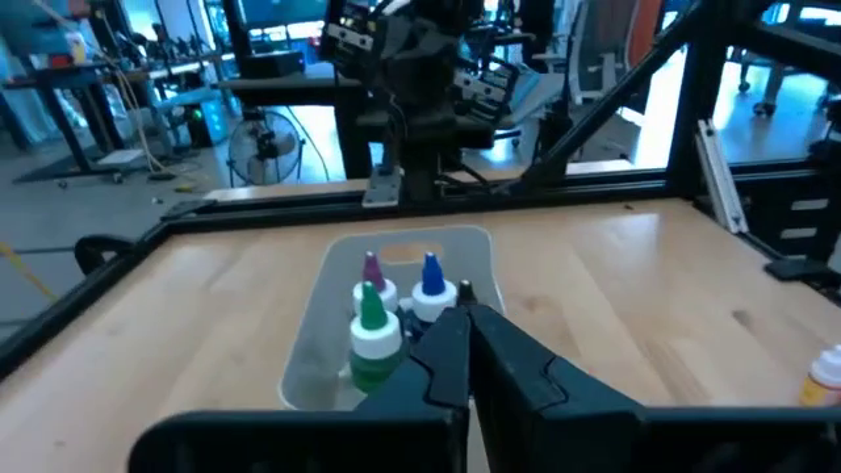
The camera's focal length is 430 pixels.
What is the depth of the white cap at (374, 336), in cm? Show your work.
True size ≈ 2.6 cm
Endpoints: (352, 340), (400, 332)
Size in pixels = sqrt((400 - 352)^2 + (340 - 332)^2) = 49 px
Depth = focal length * true size / size in pixels = 430 * 2.6 / 49 = 22.8 cm
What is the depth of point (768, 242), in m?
0.598
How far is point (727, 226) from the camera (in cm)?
49.3
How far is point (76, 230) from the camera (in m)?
2.681
